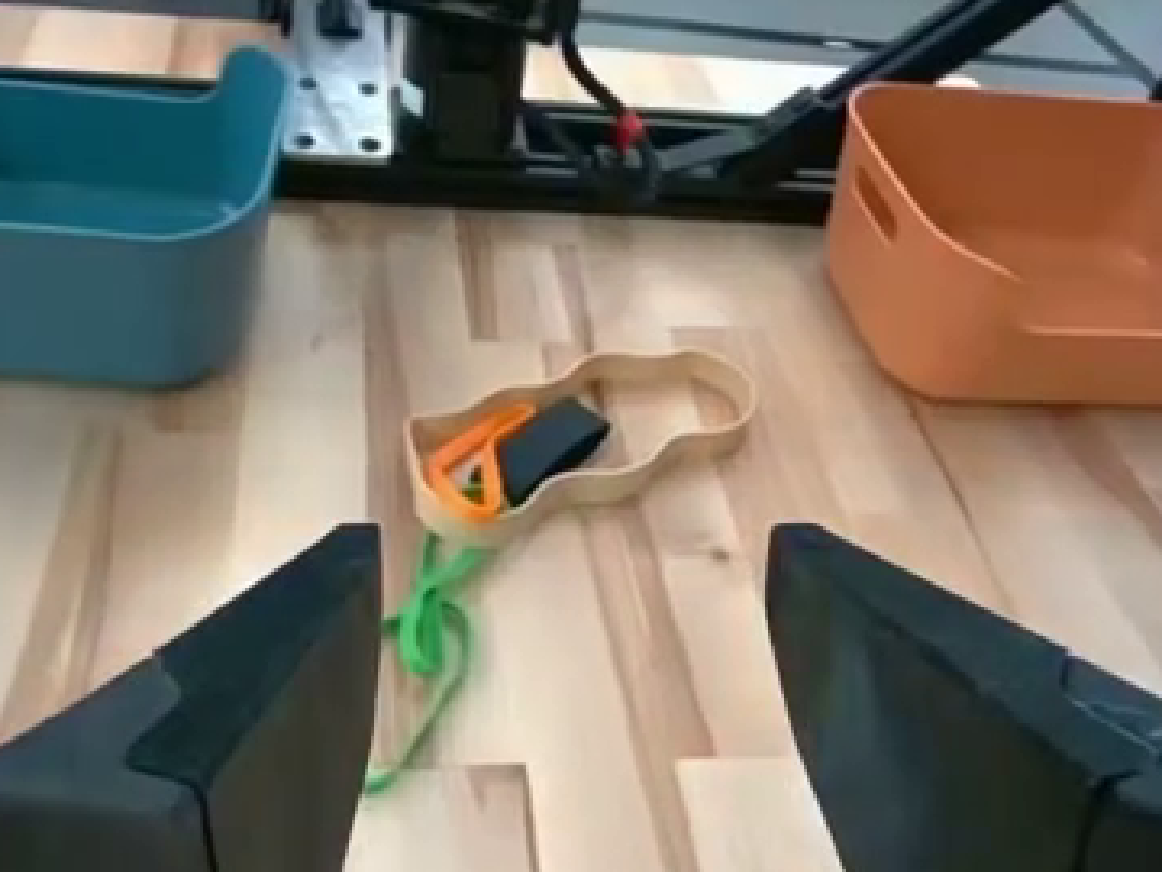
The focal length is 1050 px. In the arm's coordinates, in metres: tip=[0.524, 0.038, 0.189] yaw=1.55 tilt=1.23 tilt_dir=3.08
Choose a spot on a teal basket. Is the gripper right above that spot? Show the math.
Teal basket: at (4, 227)
Spot straight below the gripper: below the picture
Error right in the picture ≈ -0.147 m
Error up in the picture ≈ 0.204 m
Picture right, in the arm's axes = (cos(yaw), sin(yaw)) = (cos(1.55), sin(1.55)) = (0.021, 1.000)
Picture up, in the arm's axes = (-sin(yaw), cos(yaw)) = (-1.000, 0.021)
Move = error right × picture right + error up × picture up = -0.147 × (0.021, 1.000) + 0.204 × (-1.000, 0.021) = (-0.207, -0.143) m
Target = tip + move = (0.524, 0.038) + (-0.207, -0.143) = (0.317, -0.105) m
Length of the move = √((-0.207)² + (-0.143)²) = 0.252 m
Lined up (within 0.02 m)? 0.252 ≥ 0.02, so no
